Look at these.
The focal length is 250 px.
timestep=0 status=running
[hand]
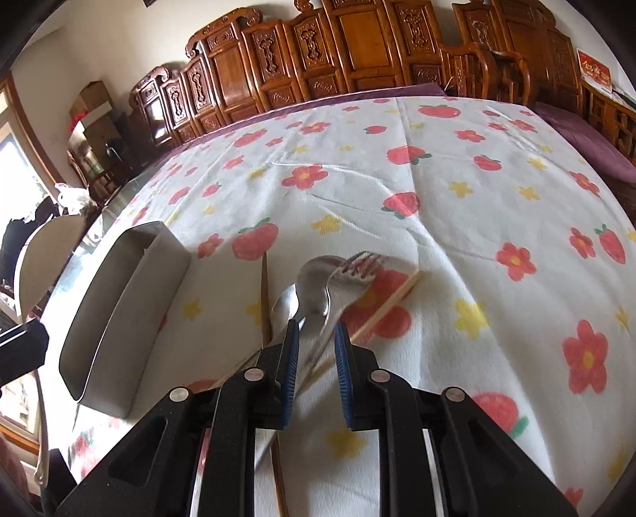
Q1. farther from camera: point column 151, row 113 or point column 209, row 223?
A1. point column 151, row 113

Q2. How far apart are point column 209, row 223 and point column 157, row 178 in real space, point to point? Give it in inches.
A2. 18.1

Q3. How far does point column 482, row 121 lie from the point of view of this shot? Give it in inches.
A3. 10.8

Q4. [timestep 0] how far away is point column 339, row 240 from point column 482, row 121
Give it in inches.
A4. 13.2

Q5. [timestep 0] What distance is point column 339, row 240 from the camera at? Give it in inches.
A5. 7.8

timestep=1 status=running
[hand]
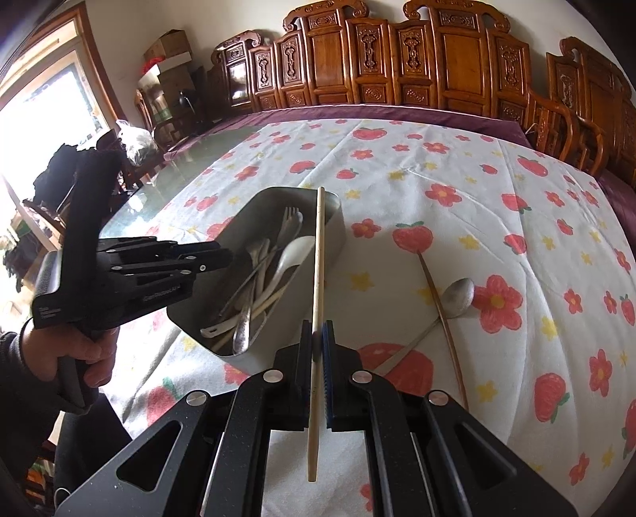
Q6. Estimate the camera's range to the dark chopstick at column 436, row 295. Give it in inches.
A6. 8.6

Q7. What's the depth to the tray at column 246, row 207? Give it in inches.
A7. 11.5

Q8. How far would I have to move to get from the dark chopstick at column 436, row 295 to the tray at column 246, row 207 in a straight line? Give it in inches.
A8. 9.5

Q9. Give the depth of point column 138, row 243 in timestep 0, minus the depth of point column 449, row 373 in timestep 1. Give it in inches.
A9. 3.3

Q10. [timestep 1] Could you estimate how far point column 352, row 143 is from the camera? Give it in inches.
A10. 18.3

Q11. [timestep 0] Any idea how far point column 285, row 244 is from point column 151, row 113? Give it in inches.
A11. 72.4

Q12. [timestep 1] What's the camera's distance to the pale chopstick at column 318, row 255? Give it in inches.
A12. 6.0

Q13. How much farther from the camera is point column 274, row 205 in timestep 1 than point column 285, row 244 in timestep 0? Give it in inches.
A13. 4.0

